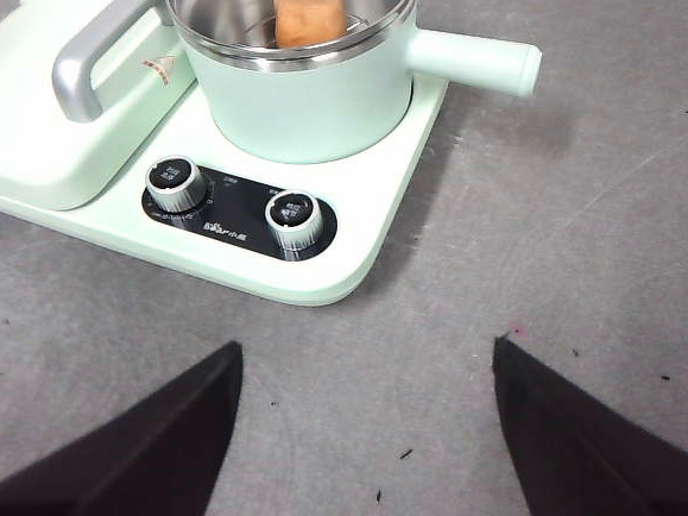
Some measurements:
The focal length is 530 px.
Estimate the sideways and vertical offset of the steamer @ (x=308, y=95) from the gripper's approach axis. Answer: left: 3.5 centimeters / up: 3.0 centimeters
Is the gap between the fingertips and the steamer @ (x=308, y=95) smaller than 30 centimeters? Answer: yes
